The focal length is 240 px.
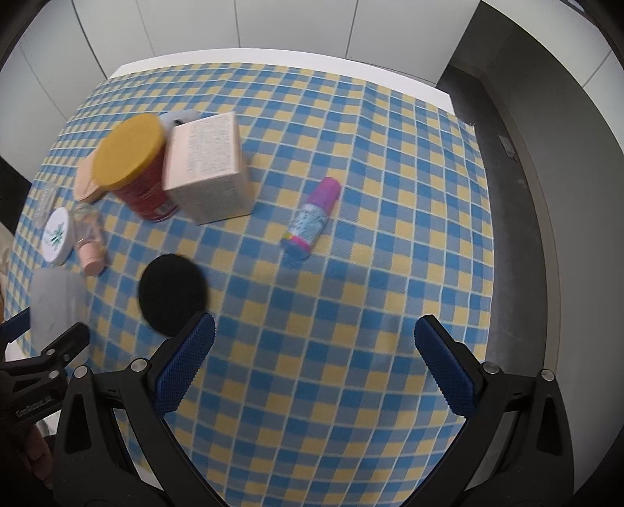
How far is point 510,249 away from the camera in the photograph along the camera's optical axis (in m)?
0.701

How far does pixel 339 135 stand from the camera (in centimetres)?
18.7

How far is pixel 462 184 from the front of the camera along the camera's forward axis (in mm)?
185

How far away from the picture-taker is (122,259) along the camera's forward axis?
14.2 centimetres

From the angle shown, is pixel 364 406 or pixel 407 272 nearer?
pixel 364 406

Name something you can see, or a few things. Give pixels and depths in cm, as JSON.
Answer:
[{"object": "checked cloth", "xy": [351, 293], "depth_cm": 15.0}, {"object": "purple-capped tube", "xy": [312, 218], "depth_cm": 14.6}, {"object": "black disc", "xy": [172, 295], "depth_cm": 13.4}, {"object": "red can", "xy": [135, 168], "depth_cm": 10.0}, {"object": "beige carton", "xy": [209, 168], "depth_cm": 11.3}]

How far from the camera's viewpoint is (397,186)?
0.177 m

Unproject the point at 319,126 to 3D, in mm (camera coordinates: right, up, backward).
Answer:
(6, 102, -189)

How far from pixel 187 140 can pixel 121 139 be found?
5.0cm

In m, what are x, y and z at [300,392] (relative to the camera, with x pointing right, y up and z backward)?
(-0.008, -0.091, -0.129)

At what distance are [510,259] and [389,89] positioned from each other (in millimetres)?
851

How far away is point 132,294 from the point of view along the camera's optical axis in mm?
136

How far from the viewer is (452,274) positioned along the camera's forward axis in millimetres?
159

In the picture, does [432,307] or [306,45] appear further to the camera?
[306,45]

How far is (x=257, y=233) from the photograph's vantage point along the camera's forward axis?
0.516 feet

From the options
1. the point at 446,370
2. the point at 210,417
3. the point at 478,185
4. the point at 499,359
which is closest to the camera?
the point at 446,370

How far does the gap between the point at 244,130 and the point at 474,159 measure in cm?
22.8

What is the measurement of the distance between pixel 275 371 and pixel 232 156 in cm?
12.7
